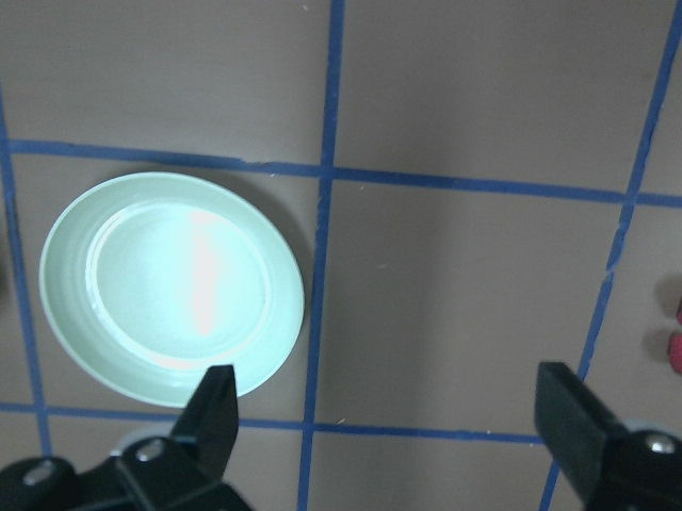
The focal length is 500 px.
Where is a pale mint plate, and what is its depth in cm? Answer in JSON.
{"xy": [168, 279], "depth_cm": 39.6}
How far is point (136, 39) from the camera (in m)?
0.345
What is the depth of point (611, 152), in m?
0.380
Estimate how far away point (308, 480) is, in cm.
47.5
